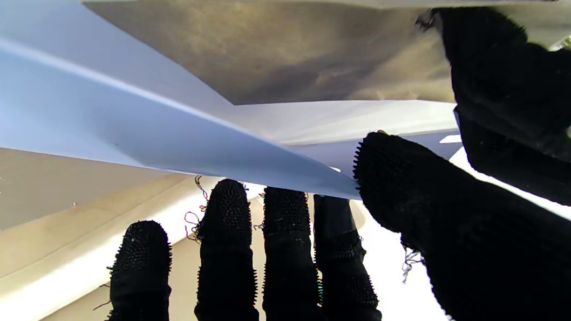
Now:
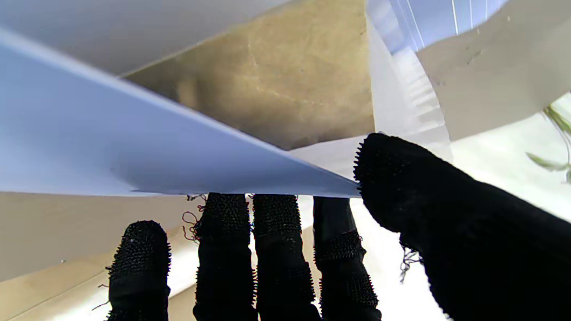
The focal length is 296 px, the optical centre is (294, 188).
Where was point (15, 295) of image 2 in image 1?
[35, 241]
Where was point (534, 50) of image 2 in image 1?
out of view
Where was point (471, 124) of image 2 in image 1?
hidden
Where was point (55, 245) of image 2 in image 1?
[65, 185]
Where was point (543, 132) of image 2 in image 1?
hidden
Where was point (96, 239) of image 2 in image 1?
[104, 179]
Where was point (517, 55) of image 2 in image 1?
out of view
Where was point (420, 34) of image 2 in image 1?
out of view
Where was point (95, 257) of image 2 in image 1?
[107, 203]
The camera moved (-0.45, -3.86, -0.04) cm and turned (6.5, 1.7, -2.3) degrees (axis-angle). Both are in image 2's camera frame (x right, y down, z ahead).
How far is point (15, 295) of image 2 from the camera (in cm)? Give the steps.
In image 1: (35, 241)
Lens distortion: too large to triangulate
Estimated depth ≈ 37.8 cm
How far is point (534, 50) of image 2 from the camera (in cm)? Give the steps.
In image 1: out of view, so can't triangulate
Estimated depth ≈ 36.4 cm
